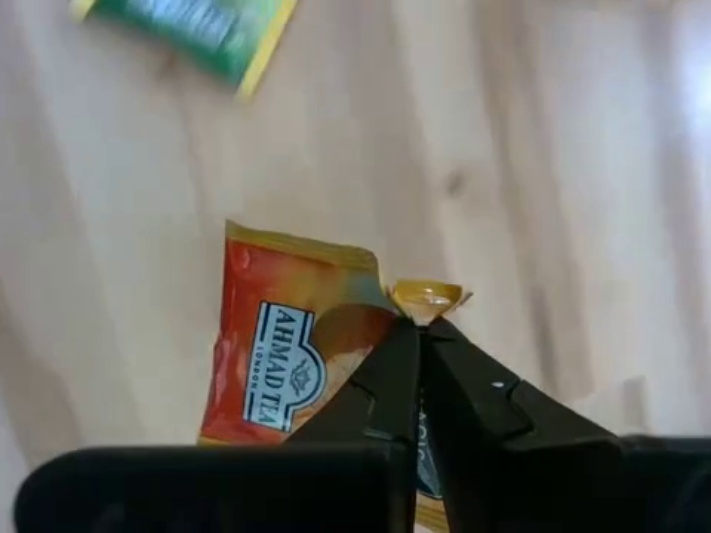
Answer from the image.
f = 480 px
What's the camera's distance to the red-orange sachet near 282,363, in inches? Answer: I'd estimate 4.6 in.
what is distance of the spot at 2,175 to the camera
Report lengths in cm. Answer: Its depth is about 17.2 cm.
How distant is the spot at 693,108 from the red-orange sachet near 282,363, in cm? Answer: About 22.6 cm, straight-line.
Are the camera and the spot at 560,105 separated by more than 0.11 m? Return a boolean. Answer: True
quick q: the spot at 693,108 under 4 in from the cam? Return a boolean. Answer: False
